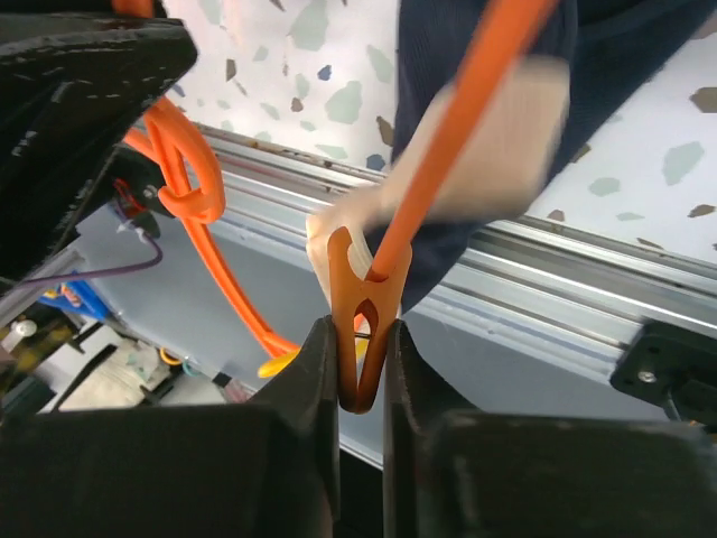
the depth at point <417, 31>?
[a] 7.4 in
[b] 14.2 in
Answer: a
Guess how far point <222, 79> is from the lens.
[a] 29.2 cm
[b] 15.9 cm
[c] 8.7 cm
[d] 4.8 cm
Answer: a
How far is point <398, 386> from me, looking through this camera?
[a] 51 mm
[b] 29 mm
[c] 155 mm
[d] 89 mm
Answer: d
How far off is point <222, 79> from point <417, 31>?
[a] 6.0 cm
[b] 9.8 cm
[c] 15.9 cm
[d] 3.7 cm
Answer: c
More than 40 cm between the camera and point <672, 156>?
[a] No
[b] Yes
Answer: a
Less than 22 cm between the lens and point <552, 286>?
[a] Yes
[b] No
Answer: b
